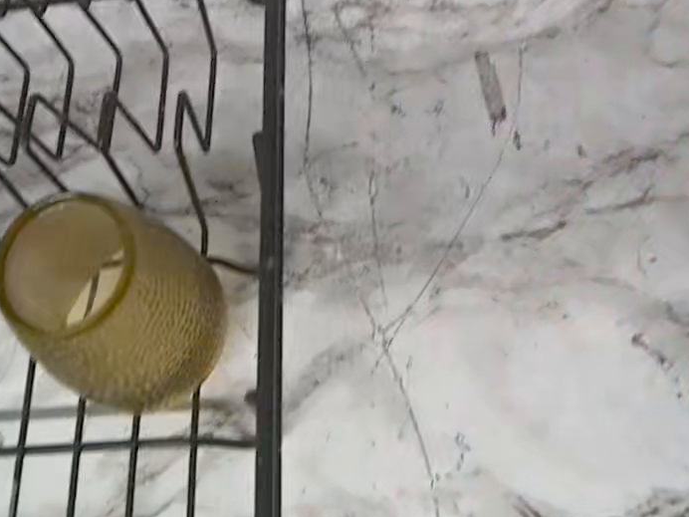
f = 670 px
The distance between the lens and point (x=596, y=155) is 333 mm.
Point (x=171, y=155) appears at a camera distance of 364 mm.
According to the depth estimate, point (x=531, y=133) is 341 mm from the camera.
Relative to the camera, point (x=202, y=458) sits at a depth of 306 mm.
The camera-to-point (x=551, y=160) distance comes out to 335 mm.
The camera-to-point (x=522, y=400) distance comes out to 298 mm.
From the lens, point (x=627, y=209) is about 322 mm away.
